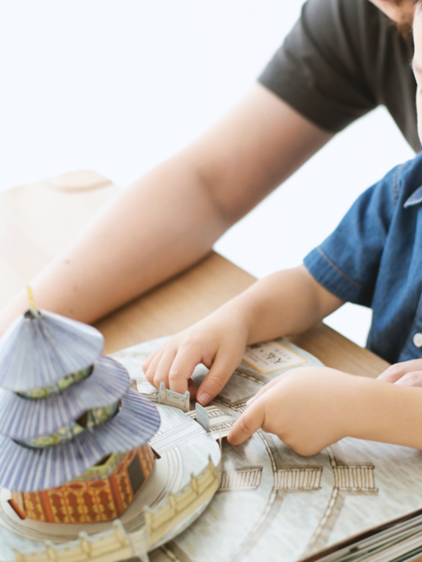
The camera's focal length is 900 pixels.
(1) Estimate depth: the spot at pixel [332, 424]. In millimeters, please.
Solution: 775 millimeters
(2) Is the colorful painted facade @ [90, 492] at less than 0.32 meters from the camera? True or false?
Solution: false
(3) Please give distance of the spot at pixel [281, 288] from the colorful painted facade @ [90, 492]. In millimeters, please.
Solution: 372 millimeters
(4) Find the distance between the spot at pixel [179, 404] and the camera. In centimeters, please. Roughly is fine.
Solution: 82 centimeters
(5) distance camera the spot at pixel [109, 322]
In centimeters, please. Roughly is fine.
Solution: 104 centimeters
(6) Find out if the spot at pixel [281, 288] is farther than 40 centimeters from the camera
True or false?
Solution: true
